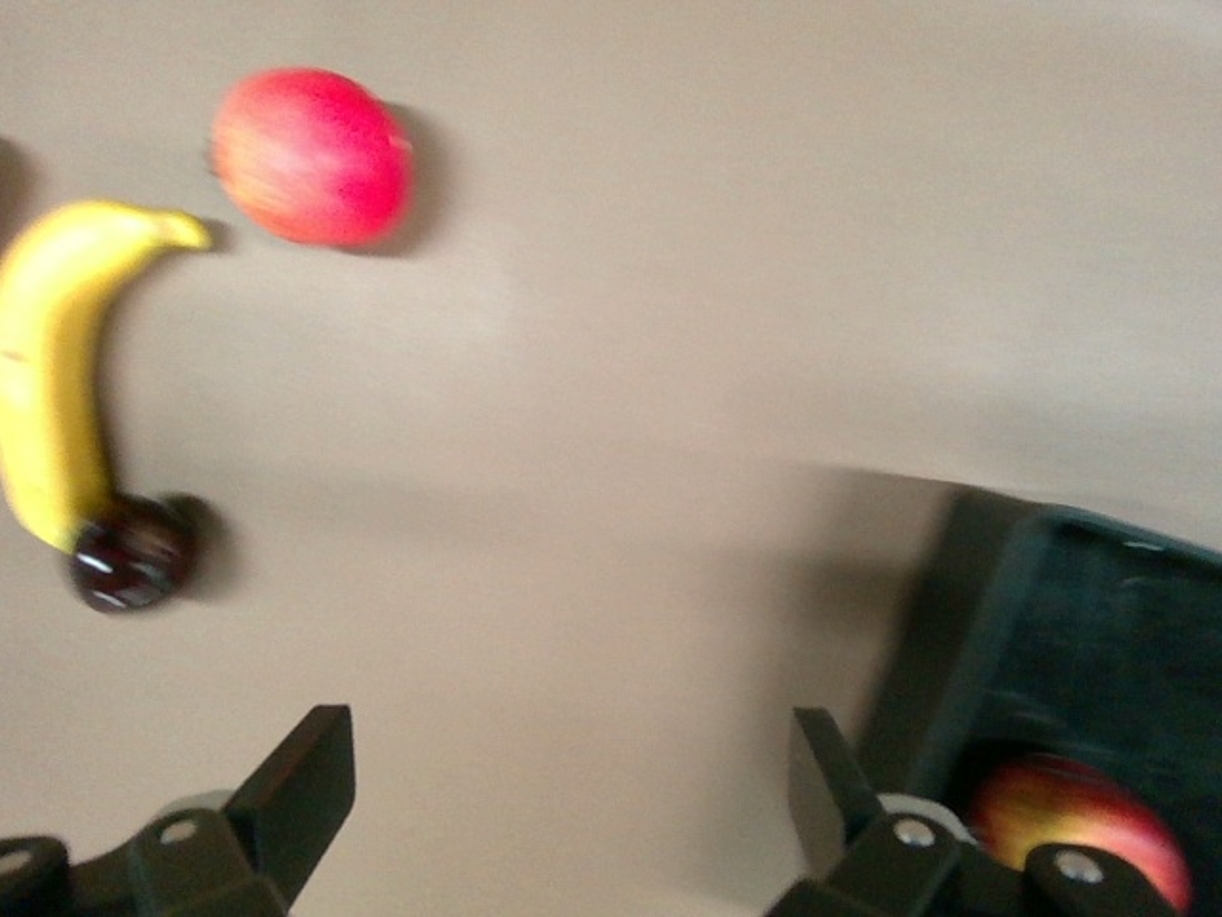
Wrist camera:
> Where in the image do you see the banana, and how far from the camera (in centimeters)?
62,365, 37.5 centimeters
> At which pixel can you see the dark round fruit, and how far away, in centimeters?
130,551, 36.0 centimeters
